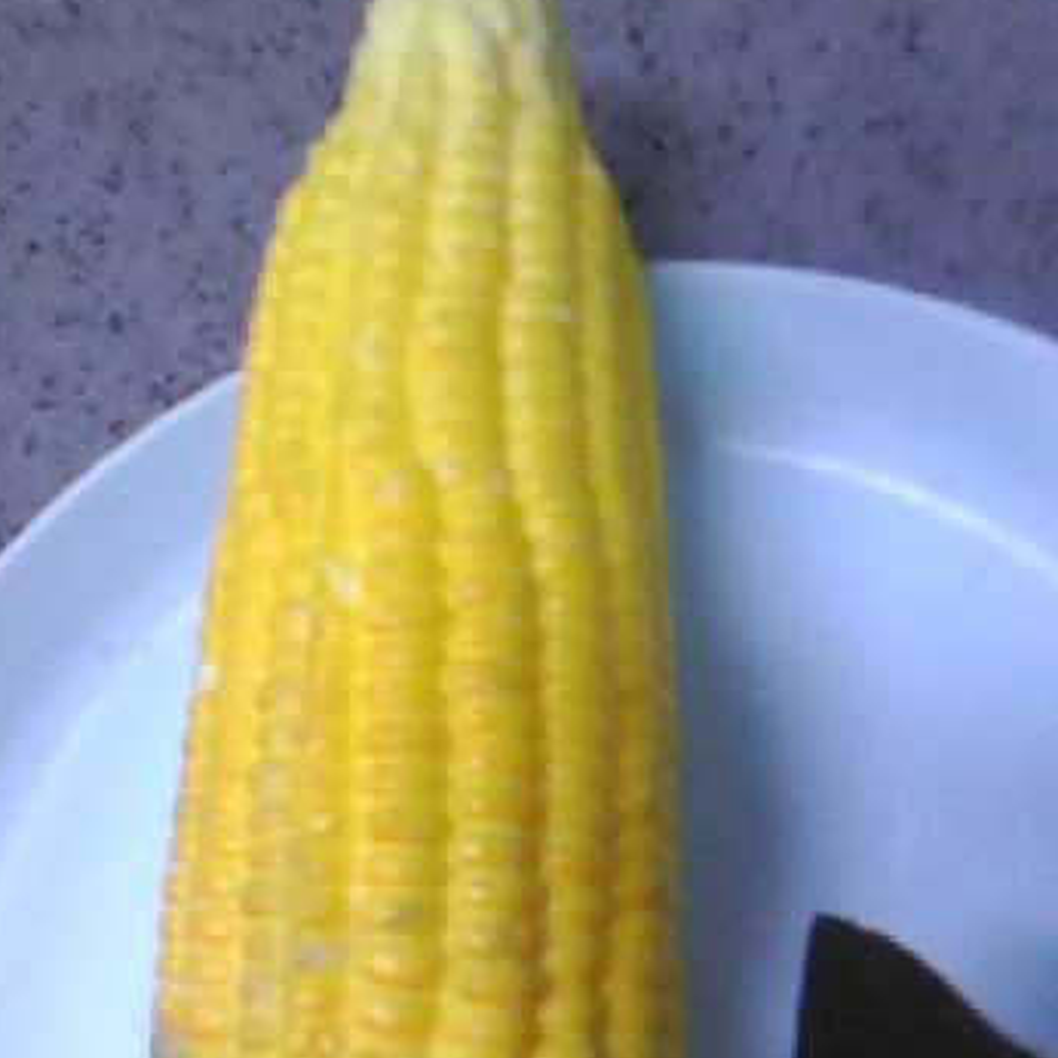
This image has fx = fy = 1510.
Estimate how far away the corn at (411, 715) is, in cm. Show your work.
Actual span ~ 4.5 cm
Endpoints: (195, 712), (673, 719)
Apparent span = sqrt((673 - 195)**2 + (719 - 712)**2) = 478 px
Depth = focal length * actual span / apparent span = 1510 * 4.5 / 478 = 14.2 cm
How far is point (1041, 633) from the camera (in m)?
0.164
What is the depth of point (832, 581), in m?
0.174
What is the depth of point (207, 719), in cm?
14.6
